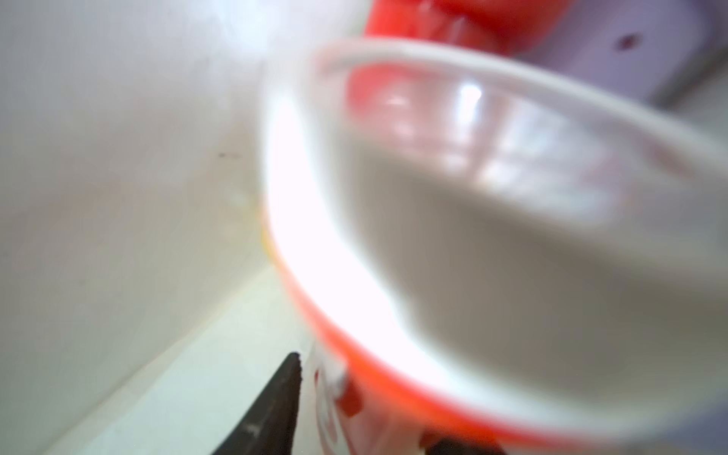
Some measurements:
Estimate the camera's range to pixel (x=484, y=420). Use m.
Answer: 0.092m
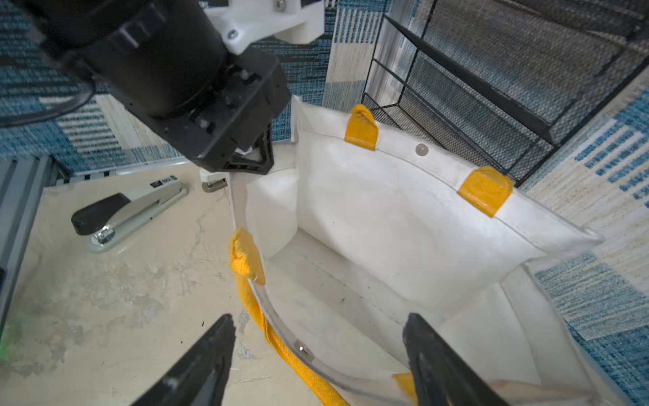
Estimate the camera's range to pixel (x=565, y=71). Use m.
Answer: 0.329m
